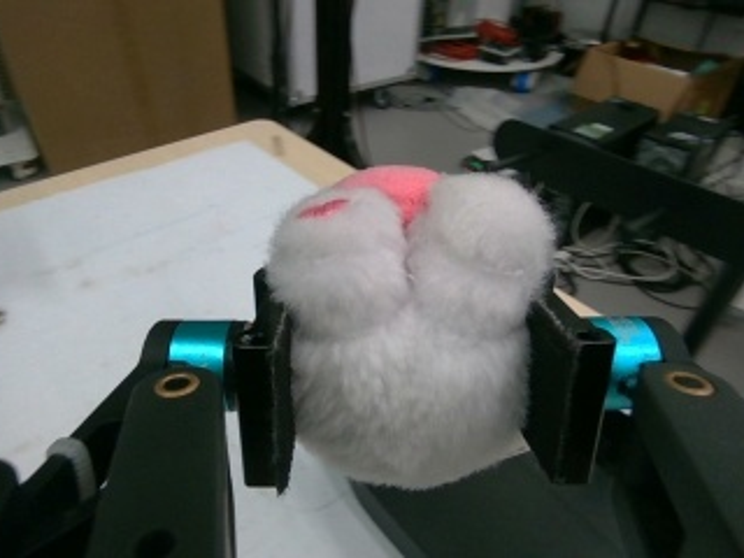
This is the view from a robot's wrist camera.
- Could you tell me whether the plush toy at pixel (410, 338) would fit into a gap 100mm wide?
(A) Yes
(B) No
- (A) Yes
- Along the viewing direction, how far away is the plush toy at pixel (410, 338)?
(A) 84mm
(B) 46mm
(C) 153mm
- (A) 84mm
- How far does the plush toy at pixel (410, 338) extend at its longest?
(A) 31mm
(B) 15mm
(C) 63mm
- (C) 63mm
